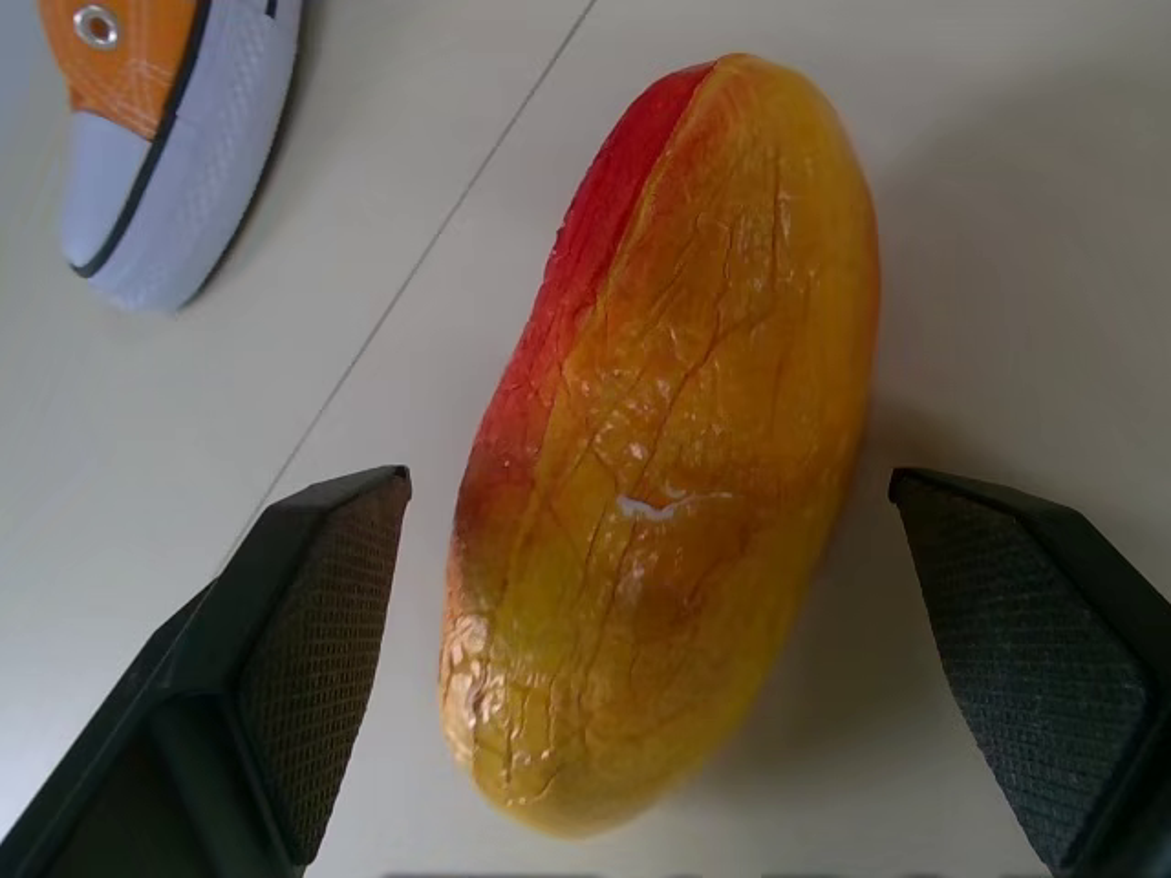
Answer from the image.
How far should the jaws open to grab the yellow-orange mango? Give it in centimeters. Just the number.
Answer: 4.5
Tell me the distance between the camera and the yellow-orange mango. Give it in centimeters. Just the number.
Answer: 8.0
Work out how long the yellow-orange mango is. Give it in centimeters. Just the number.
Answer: 9.9
